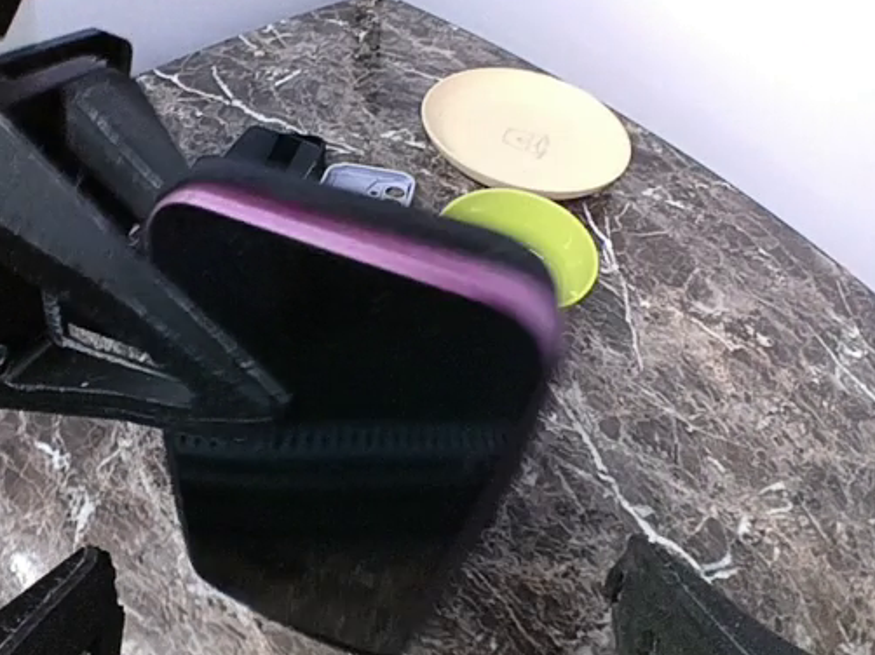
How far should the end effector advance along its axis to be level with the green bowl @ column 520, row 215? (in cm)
Approx. 34 centimeters.
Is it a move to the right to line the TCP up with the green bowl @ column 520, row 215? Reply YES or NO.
YES
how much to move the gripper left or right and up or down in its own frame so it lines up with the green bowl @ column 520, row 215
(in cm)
Right: 11 centimeters / down: 5 centimeters.
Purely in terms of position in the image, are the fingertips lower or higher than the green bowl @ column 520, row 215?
Lower.
